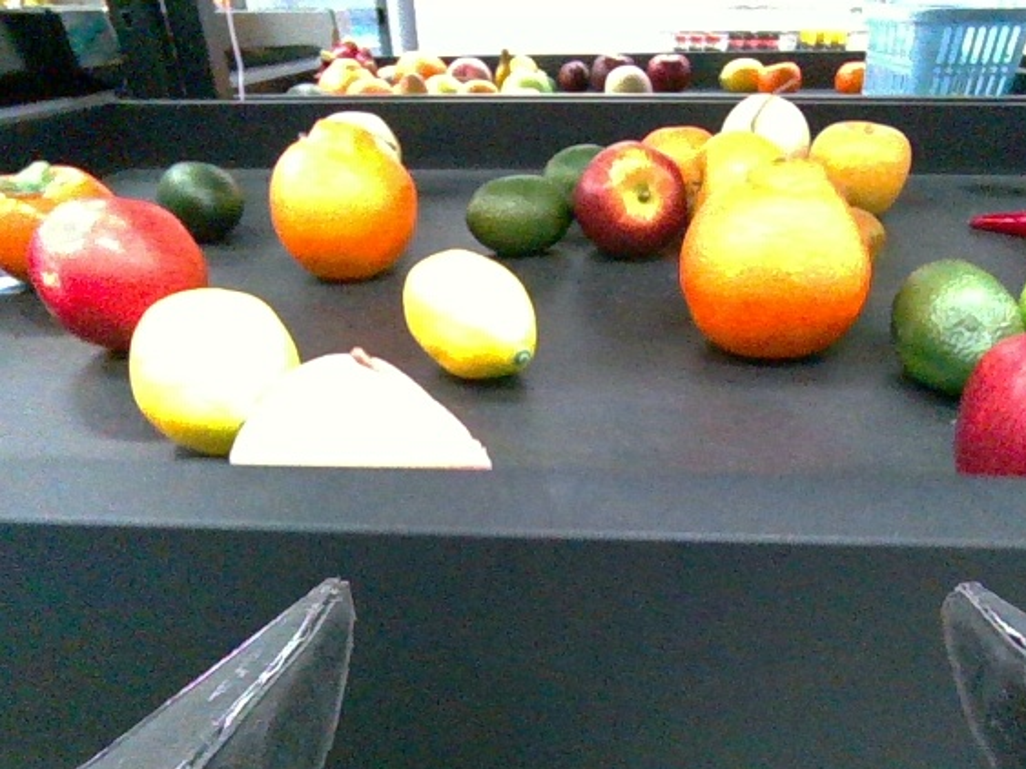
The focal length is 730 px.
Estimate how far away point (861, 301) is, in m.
0.367
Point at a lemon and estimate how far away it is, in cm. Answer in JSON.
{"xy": [471, 310], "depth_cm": 34.2}
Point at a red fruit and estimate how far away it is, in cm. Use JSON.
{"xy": [102, 272], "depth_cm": 36.1}
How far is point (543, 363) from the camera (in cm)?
38.3
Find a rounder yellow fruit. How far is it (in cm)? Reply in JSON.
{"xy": [212, 365], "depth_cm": 28.3}
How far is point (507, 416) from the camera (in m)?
0.336
